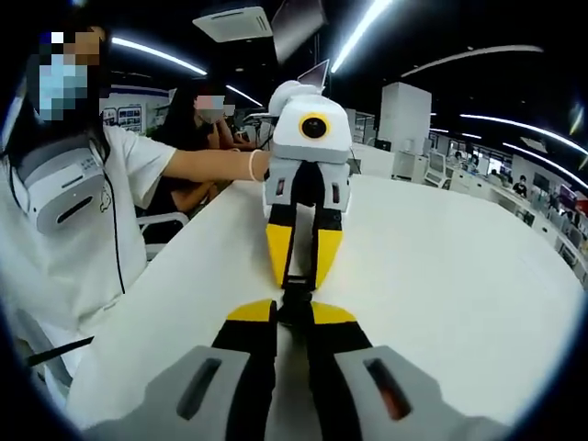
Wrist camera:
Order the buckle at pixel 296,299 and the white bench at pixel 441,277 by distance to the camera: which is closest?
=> The buckle is closest.
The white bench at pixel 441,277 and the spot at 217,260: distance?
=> Around 23 cm, point to point.
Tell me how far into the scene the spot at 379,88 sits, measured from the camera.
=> Roughly 430 cm.
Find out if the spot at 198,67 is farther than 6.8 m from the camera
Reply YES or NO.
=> NO
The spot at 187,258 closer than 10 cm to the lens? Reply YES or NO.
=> NO
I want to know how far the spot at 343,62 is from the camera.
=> The spot at 343,62 sits about 337 cm away.
